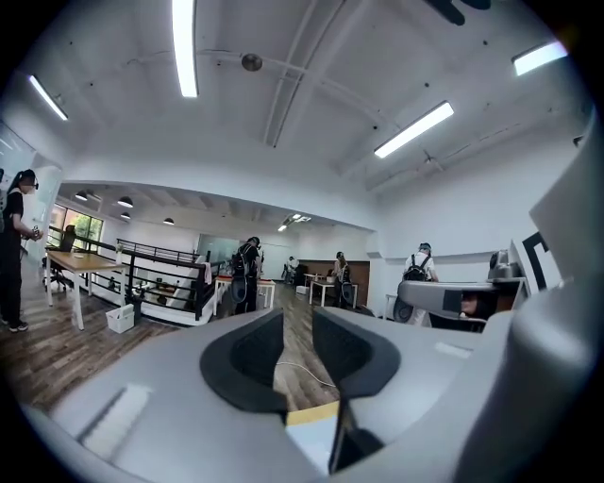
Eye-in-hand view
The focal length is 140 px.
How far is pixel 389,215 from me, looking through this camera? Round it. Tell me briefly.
Measured from the camera, pixel 389,215 is 3.30 meters away.
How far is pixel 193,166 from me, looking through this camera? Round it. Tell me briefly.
Measured from the camera, pixel 193,166 is 2.05 meters away.
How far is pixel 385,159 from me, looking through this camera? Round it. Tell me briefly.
Measured from the camera, pixel 385,159 is 2.58 meters away.
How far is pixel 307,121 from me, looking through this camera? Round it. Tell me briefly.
Measured from the camera, pixel 307,121 is 2.11 meters away.
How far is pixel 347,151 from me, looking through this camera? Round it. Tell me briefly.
Measured from the camera, pixel 347,151 is 2.68 meters away.
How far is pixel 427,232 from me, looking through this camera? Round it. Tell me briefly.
Measured from the camera, pixel 427,232 is 2.37 meters away.
